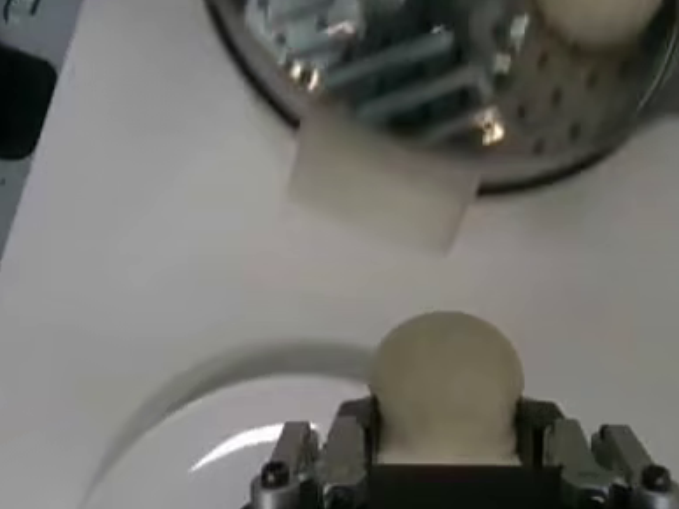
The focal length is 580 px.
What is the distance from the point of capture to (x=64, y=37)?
100.5 centimetres

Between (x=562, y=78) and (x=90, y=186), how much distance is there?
13.61 inches

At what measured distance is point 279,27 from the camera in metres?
0.327

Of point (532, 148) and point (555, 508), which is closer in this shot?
point (555, 508)

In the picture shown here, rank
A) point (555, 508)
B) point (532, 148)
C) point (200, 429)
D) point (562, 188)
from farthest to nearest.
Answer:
point (562, 188), point (200, 429), point (532, 148), point (555, 508)

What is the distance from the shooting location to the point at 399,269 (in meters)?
0.455

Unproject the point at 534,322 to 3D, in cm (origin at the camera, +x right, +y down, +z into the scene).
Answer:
(15.6, 5.4, 44.9)

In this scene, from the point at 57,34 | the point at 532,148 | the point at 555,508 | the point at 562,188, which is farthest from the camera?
the point at 57,34

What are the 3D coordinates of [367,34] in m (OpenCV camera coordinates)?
(0.017, -0.121, 0.327)

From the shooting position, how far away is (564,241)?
458mm

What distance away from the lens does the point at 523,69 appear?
32.8 centimetres

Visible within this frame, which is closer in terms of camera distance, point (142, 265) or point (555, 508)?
point (555, 508)

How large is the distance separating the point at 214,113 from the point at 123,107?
0.068m

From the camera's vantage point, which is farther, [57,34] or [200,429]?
[57,34]

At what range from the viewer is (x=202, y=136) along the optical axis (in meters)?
0.470

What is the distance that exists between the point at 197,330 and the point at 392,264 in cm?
15.4

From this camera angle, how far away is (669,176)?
0.464 metres

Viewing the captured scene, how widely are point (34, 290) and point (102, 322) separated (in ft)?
0.175

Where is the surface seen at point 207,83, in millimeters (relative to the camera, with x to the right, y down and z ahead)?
(-100, -133, 476)

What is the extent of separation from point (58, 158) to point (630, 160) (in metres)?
0.453

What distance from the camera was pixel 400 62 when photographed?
1.071 feet

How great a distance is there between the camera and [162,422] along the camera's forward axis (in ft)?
1.350

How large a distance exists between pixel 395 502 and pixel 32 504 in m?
0.380
